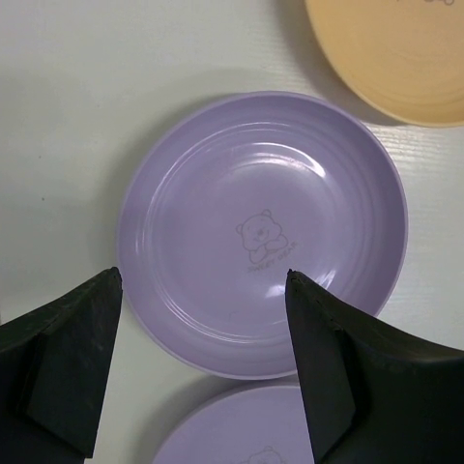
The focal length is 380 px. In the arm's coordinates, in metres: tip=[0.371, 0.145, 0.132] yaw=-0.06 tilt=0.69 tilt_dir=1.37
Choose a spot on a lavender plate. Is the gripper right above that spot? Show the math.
Lavender plate: pixel (271, 183)
Where the gripper would land: (193, 228)
Error right in the picture ≈ 0.054 m
Error up in the picture ≈ 0.029 m
Picture right, in the arm's axes = (cos(yaw), sin(yaw)) = (cos(-0.06), sin(-0.06)) = (0.998, -0.060)
Picture up, in the arm's axes = (-sin(yaw), cos(yaw)) = (0.060, 0.998)
Move = error right × picture right + error up × picture up = 0.054 × (0.998, -0.060) + 0.029 × (0.060, 0.998) = (0.056, 0.026) m
Goal = tip + move = (0.371, 0.145) + (0.056, 0.026) = (0.427, 0.171) m
Length of the move = √(0.056² + 0.026²) = 0.062 m
Lined up (within 0.02 m)? 0.062 ≥ 0.02, so no
